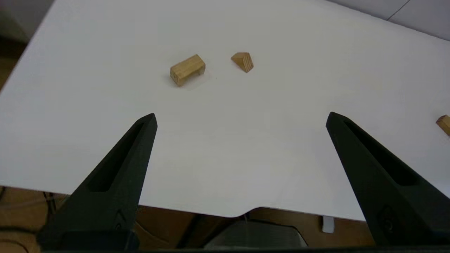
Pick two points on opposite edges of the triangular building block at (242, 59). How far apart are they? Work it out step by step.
Real size ~ 4.5 cm
Opposite edges: (236, 53), (252, 68)
Apparent size = sqrt((252 - 236)**2 + (68 - 53)**2) = 22 px
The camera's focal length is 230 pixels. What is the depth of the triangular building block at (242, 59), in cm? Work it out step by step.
Depth = focal length * real size / apparent size = 230 * 4.5 / 22 = 47.0 cm
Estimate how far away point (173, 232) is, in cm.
98.2
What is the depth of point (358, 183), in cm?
9.7
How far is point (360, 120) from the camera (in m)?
0.504
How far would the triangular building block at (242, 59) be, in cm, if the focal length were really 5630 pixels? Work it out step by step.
Depth = focal length * real size / apparent size = 5630 * 4.5 / 22 = 1151.6 cm
